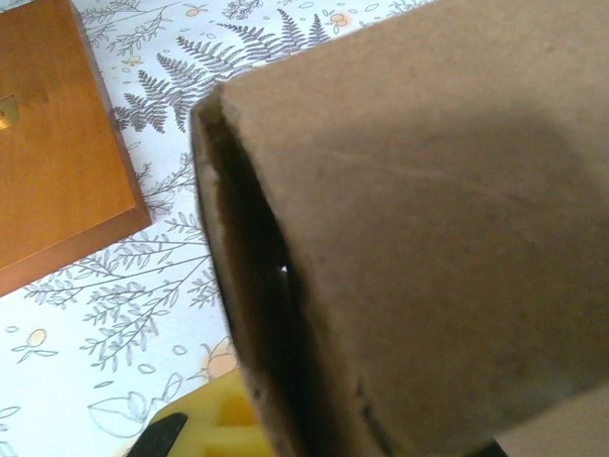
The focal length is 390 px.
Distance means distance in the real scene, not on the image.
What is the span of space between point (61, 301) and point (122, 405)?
0.061m

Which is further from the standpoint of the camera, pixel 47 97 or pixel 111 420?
pixel 47 97

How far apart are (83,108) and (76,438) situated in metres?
0.169

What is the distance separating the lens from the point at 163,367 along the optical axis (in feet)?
0.541

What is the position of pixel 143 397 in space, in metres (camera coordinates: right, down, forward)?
(-0.067, 0.070, 0.160)

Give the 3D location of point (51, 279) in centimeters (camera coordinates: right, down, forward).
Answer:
(-12.6, 2.5, 19.1)

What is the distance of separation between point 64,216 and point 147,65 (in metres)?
0.126

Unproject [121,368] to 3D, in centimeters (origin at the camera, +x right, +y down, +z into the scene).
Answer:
(-7.9, 6.1, 16.7)

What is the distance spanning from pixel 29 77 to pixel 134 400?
0.206 meters

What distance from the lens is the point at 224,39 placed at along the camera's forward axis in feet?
0.856

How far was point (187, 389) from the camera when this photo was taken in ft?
0.524

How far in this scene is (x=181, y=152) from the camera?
0.719 feet

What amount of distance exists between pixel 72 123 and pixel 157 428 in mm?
207

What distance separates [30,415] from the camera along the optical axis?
0.531 feet

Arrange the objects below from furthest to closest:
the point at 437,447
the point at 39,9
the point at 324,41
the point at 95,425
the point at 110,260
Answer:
the point at 39,9 > the point at 324,41 > the point at 110,260 > the point at 95,425 > the point at 437,447

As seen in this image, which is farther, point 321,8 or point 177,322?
point 321,8

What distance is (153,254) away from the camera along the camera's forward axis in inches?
7.51

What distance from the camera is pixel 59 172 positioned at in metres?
0.198

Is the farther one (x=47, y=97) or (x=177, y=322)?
(x=47, y=97)

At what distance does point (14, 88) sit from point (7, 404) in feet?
0.594

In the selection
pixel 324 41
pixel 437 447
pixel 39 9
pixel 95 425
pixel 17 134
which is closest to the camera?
pixel 437 447

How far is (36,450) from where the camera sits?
6.12 inches

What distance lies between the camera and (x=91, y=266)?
0.629 feet
